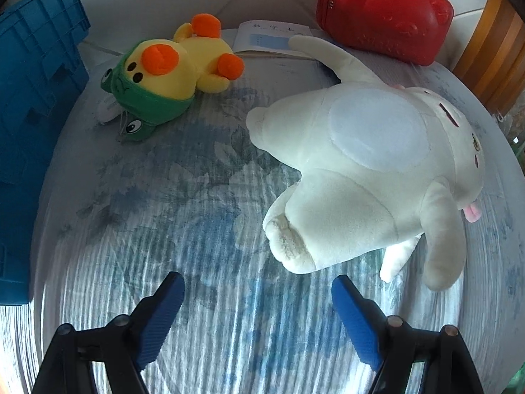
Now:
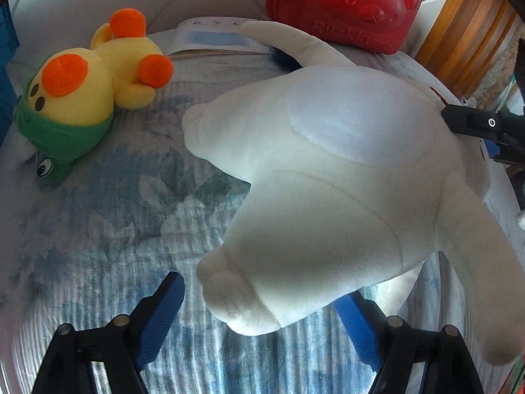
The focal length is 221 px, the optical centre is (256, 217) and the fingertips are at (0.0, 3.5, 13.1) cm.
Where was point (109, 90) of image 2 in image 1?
[193, 76]
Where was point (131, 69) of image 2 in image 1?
[210, 63]
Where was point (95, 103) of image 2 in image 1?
[183, 84]
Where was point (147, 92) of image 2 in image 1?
[223, 82]
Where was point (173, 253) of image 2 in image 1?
[237, 196]
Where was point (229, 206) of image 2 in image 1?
[280, 172]
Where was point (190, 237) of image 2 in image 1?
[251, 188]
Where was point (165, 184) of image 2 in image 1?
[235, 150]
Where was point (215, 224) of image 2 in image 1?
[269, 182]
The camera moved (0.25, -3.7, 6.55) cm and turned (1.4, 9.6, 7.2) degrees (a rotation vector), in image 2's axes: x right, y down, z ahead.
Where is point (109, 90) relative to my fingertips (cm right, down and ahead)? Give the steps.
In image 1: (193, 76)
Lens distortion: too large to triangulate
Depth ≈ 14.7 cm
Right of the camera ≈ -13.8 cm
Down from the camera ≈ -11.9 cm
From the fingertips = (right, down, depth) − fingertips = (-13.8, -11.9, 14.7) − (0.0, 3.5, 13.1) = (-13.8, -15.4, 1.6) cm
Between the fingers? no
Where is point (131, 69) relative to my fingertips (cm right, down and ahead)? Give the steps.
In image 1: (210, 63)
Lens distortion: too large to triangulate
Depth ≈ 15.6 cm
Right of the camera ≈ -12.4 cm
Down from the camera ≈ -14.6 cm
From the fingertips = (right, down, depth) − fingertips = (-12.4, -14.6, 15.6) − (0.0, 3.5, 13.1) = (-12.4, -18.1, 2.5) cm
Between the fingers? no
